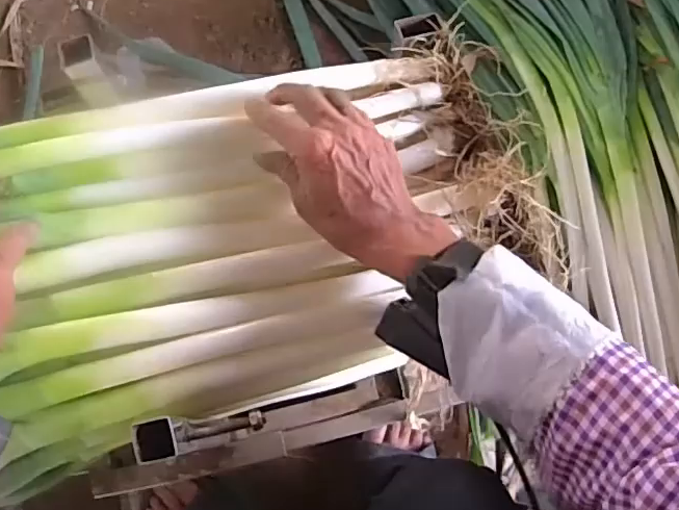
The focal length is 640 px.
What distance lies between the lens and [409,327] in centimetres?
42.8

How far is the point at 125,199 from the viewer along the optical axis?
455 mm

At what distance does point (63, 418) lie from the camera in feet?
1.296

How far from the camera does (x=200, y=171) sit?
48.0 centimetres

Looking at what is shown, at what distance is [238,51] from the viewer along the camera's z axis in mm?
920

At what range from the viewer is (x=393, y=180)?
0.440 metres

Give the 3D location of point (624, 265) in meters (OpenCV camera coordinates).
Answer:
(0.361, 0.007, 0.746)

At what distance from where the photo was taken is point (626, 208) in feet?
2.437

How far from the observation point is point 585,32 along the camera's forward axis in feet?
2.434

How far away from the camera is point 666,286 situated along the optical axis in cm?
74.8
